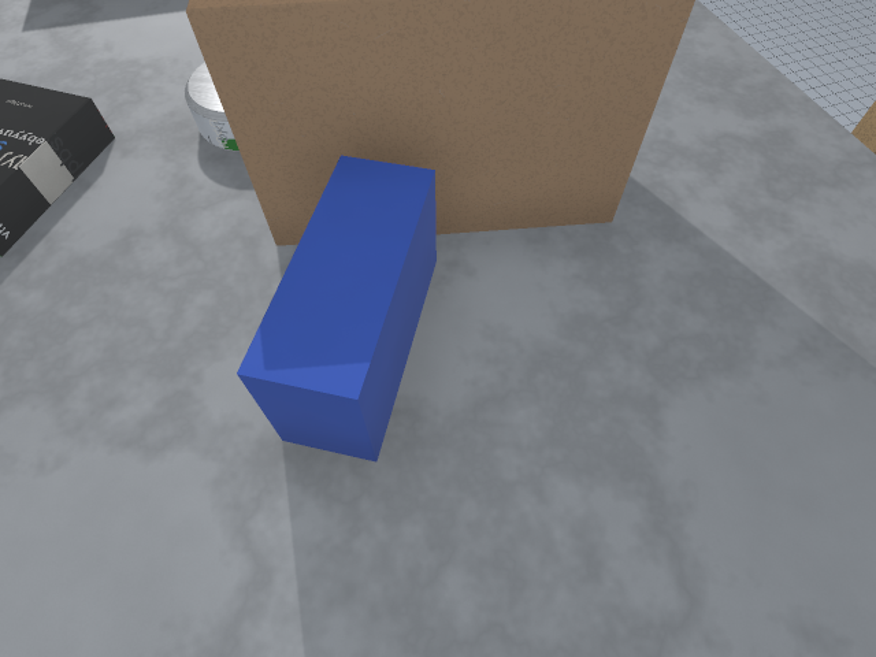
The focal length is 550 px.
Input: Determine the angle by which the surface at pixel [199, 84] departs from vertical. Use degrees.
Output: 90
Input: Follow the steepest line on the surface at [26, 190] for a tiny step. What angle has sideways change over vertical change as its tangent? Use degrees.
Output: 0
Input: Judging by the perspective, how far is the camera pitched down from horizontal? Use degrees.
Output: 58
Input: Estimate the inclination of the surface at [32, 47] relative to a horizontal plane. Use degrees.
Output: 0
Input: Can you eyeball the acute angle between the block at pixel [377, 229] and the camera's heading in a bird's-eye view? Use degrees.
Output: 14
